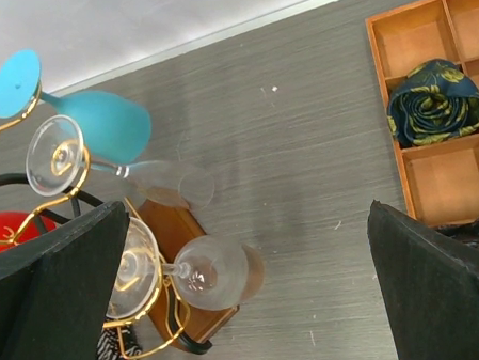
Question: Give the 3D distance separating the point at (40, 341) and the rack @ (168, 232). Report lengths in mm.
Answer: 519 millimeters.

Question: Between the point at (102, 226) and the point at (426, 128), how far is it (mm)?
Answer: 407 millimeters.

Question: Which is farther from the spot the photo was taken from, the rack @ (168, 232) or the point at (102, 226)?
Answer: The rack @ (168, 232).

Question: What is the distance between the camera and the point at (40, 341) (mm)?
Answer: 93 millimeters.

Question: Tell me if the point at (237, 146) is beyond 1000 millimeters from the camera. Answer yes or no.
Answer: No.

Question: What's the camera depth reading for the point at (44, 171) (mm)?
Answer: 366 millimeters.

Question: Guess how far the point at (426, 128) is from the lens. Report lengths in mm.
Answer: 445 millimeters.

